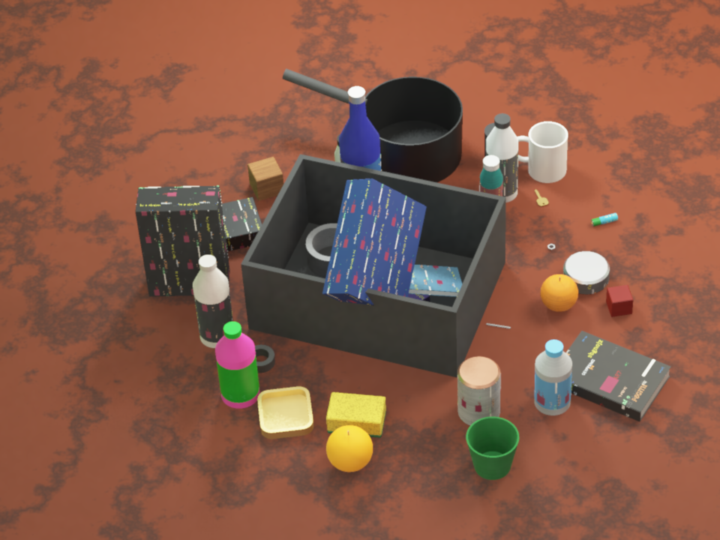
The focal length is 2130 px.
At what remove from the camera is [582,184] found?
4136 millimetres

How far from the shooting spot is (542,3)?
4527mm

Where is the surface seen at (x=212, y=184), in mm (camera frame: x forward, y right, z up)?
(4180, -289, 168)

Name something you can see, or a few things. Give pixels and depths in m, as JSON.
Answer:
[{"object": "sponge", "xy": [356, 412], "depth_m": 3.702}, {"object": "pot", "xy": [408, 124], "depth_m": 4.272}]

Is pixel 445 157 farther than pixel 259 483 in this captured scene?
Yes

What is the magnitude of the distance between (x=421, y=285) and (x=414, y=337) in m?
0.141

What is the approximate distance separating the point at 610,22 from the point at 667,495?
125.2 centimetres

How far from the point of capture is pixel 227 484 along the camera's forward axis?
11.996 feet

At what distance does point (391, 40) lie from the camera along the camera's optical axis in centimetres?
446.3

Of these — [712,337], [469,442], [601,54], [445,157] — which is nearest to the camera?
[469,442]

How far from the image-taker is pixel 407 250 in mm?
3806

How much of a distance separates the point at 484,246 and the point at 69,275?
805mm

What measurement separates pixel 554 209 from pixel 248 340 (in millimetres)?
726

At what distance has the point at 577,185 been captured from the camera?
4134 mm

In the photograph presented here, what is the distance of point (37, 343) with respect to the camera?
3.904 metres

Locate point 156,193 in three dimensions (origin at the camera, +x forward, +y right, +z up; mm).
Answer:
(3847, -367, 139)

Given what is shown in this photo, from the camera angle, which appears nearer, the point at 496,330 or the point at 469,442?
the point at 469,442

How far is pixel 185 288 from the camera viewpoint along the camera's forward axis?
395.6cm
